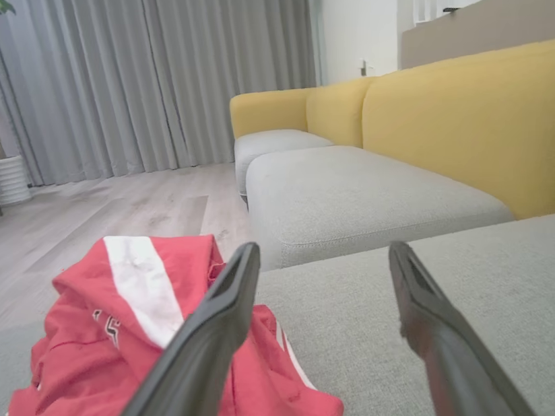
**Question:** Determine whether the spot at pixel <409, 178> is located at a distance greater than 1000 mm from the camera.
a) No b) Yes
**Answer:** a) No

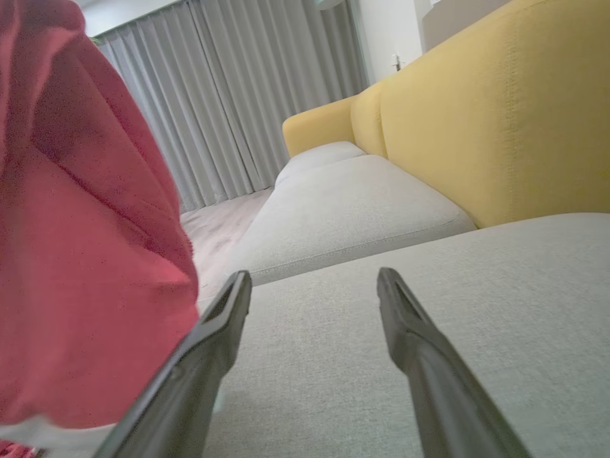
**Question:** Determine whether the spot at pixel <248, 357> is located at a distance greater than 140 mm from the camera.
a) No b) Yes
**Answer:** b) Yes

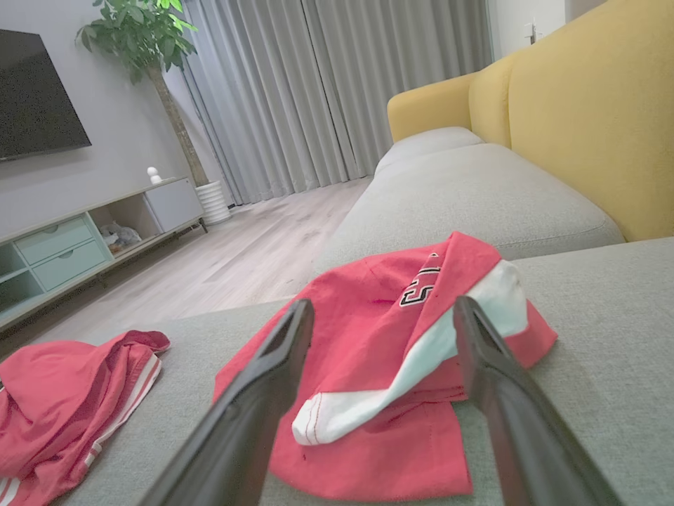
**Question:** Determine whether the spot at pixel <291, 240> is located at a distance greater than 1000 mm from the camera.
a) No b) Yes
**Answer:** b) Yes

